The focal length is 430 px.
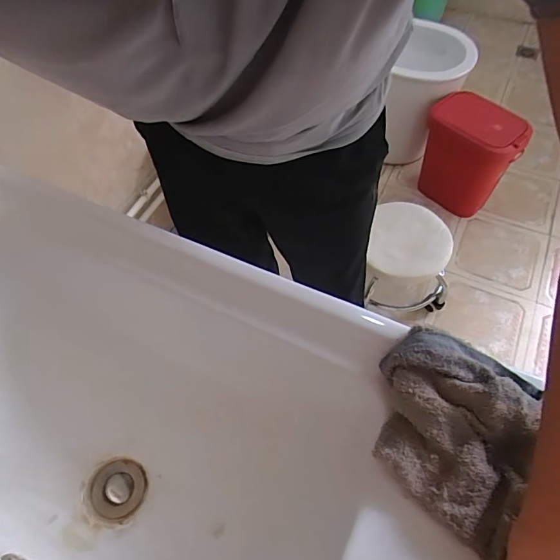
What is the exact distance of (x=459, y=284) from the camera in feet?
4.81

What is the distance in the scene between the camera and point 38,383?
1.752ft

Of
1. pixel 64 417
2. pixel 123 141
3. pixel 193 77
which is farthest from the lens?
pixel 123 141

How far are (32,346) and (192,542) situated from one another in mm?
305

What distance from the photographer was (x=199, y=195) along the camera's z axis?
2.408 feet

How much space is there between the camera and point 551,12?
183 mm

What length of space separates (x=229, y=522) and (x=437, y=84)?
59.15 inches

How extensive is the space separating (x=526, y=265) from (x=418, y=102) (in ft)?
2.27

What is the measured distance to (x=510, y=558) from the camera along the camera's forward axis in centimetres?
29.2

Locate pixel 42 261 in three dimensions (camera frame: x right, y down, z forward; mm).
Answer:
(-308, -24, 561)

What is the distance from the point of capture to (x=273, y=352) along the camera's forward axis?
1.642ft

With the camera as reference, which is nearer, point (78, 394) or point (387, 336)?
point (387, 336)

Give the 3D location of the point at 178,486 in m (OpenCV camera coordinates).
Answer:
(-0.114, 0.231, 0.485)

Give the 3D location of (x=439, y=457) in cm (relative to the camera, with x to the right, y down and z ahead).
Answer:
(13.1, 14.5, 35.2)

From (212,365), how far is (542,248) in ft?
4.68

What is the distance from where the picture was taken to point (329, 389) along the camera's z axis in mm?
444

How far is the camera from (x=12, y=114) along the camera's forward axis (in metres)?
0.91

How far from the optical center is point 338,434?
0.43m

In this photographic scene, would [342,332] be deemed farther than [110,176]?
No

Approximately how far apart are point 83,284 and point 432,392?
44.6 centimetres

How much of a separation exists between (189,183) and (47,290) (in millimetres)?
281

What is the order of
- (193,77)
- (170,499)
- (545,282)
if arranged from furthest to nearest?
(545,282) → (170,499) → (193,77)
